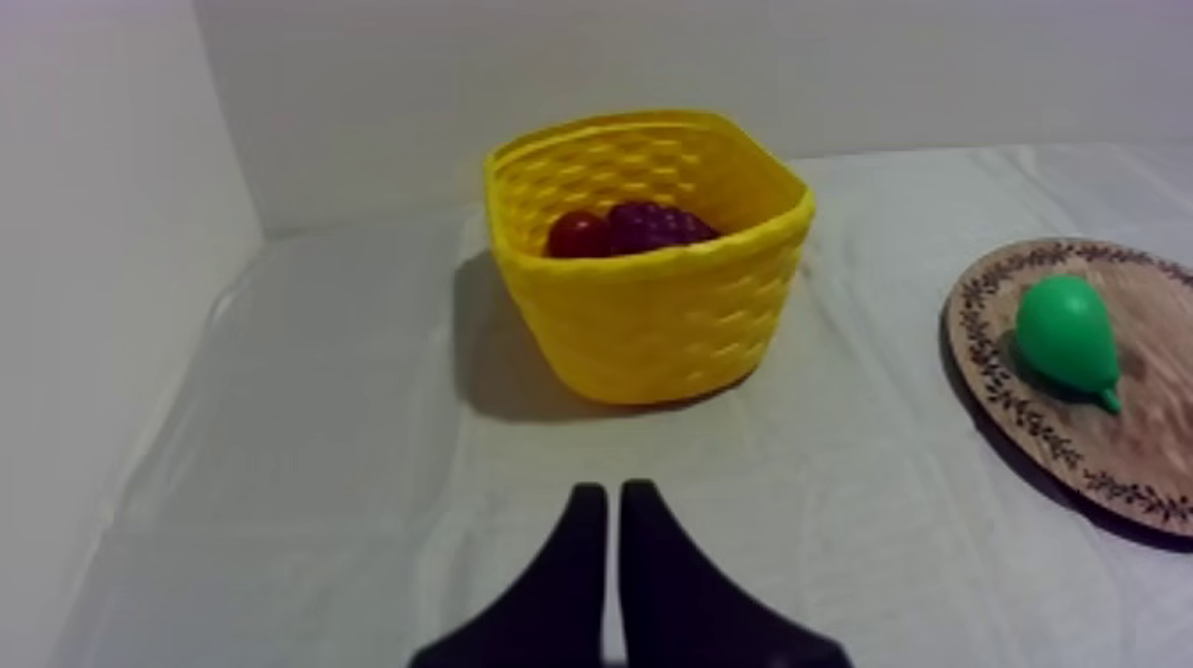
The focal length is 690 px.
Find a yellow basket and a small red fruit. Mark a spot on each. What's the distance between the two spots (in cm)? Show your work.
Yellow basket: pixel (652, 324), depth ≈ 37.5 cm
Small red fruit: pixel (577, 240), depth ≈ 53.0 cm
Offset in the image plane ≈ 8.2 cm
Depth offset = 53.0 - 37.5 = 15.5 cm
Straight-line distance = √(offset in the image plane² + depth offset²) = √(8.2² + 15.5²) = 17.5 cm
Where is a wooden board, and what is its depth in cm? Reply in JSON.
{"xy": [1115, 457], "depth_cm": 31.6}
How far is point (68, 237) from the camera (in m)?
0.387
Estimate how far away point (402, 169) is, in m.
0.693
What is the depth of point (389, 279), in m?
0.603
